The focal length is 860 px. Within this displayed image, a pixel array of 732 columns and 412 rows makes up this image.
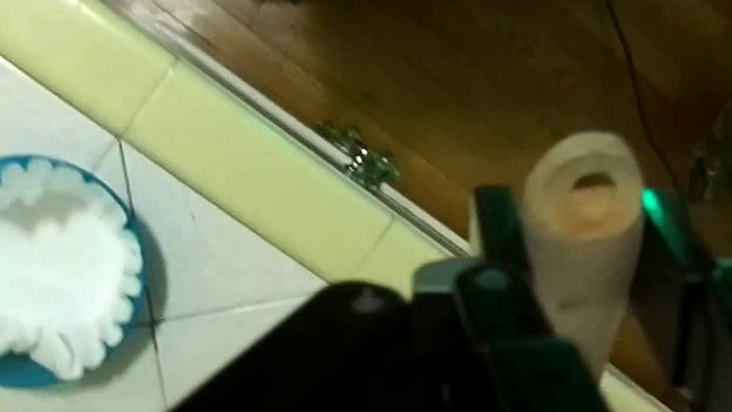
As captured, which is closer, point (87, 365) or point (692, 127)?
point (87, 365)

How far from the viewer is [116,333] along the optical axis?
45.9 centimetres

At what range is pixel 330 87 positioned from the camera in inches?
55.11

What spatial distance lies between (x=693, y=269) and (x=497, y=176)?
4.360 feet

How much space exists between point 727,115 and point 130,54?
4.000 ft

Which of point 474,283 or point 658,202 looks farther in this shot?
point 658,202

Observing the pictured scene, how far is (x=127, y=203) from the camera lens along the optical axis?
1.632ft

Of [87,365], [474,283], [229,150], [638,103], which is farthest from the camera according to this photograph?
[638,103]

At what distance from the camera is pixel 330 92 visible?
4.596 feet

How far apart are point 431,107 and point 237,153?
954mm

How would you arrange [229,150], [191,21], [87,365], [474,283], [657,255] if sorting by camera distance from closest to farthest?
[474,283] < [657,255] < [87,365] < [229,150] < [191,21]

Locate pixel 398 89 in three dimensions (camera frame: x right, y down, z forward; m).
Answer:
(0.054, -0.192, 1.412)

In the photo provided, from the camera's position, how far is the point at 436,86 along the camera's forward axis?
1417 millimetres

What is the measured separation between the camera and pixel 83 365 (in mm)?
458

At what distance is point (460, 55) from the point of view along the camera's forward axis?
1.414m

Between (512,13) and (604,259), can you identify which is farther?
(512,13)

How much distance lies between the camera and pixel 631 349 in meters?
1.520

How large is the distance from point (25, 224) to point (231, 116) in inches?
5.04

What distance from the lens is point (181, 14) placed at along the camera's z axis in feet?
4.460

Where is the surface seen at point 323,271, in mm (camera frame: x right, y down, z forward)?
(-25, 38, 510)

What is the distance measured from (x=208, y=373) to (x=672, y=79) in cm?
118.3

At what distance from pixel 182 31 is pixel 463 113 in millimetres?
474

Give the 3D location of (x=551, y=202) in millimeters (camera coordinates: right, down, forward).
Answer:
(35, -1, 161)
